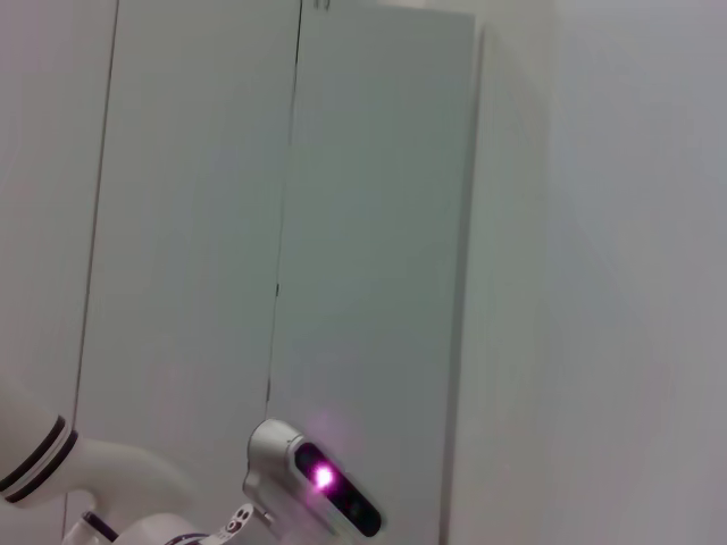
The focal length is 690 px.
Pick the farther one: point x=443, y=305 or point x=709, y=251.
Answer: point x=443, y=305
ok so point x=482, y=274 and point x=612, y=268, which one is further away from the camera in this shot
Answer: point x=482, y=274
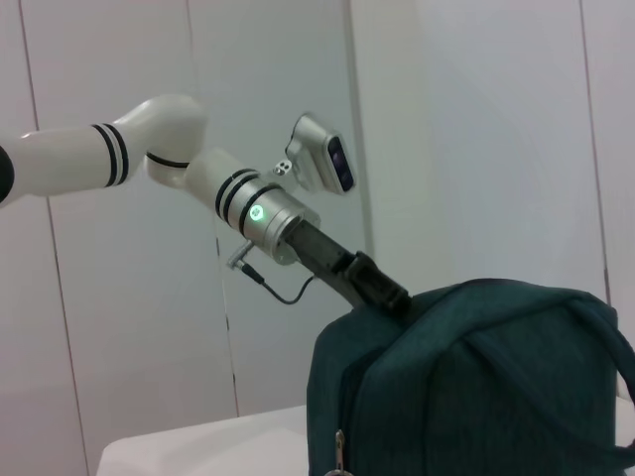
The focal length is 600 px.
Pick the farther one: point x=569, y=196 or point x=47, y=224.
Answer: point x=47, y=224
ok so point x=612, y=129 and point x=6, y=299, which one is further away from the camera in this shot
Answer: point x=6, y=299
